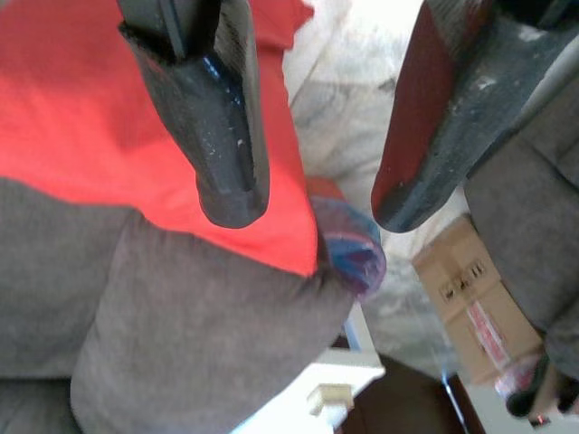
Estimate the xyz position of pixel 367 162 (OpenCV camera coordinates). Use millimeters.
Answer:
(197, -152, 913)

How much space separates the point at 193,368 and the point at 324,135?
0.613m

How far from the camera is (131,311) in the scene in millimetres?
390

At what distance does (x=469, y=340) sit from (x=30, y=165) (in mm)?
1021

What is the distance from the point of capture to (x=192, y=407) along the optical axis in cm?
45.0

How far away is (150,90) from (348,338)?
3.422ft

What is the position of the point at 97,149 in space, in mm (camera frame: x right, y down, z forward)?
(-142, -53, 260)

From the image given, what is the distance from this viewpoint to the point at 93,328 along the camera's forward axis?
1.607 feet

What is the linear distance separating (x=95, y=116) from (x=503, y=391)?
0.998m

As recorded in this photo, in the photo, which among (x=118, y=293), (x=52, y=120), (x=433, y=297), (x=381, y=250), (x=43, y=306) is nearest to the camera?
(x=52, y=120)

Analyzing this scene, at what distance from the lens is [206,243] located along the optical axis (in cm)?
34.4

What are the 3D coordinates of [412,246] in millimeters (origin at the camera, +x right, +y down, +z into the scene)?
(393, 81, 1145)

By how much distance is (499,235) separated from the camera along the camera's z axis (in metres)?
0.771

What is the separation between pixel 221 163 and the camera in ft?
0.218

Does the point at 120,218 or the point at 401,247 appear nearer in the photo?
the point at 120,218

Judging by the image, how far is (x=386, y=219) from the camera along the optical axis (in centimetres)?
9.7

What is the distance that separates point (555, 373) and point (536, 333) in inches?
3.56

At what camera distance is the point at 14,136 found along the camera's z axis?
0.245 metres

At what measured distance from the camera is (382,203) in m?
0.096

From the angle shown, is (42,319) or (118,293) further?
(42,319)

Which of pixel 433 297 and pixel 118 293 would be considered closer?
pixel 118 293

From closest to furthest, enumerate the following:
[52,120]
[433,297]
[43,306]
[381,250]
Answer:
[52,120] → [43,306] → [381,250] → [433,297]

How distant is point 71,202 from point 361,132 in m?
0.647
